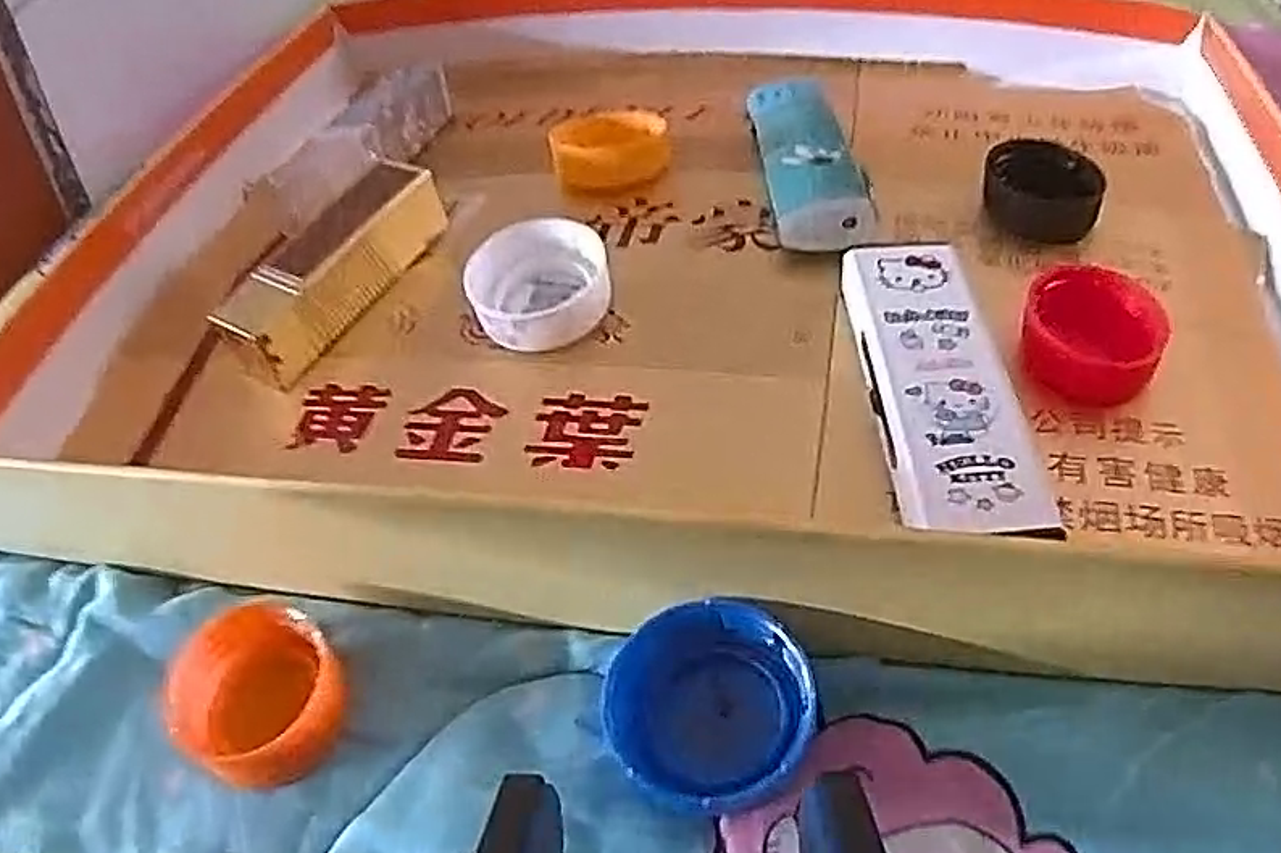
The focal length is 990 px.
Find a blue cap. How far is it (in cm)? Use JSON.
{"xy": [709, 707], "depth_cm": 14.6}
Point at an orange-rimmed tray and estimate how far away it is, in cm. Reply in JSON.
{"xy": [701, 566], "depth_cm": 14.1}
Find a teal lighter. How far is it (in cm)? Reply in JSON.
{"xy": [805, 171], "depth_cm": 21.4}
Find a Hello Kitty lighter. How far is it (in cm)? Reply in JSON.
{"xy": [943, 389], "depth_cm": 17.2}
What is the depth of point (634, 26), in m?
0.29
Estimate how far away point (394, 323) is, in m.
0.22
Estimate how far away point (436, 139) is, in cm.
27.8
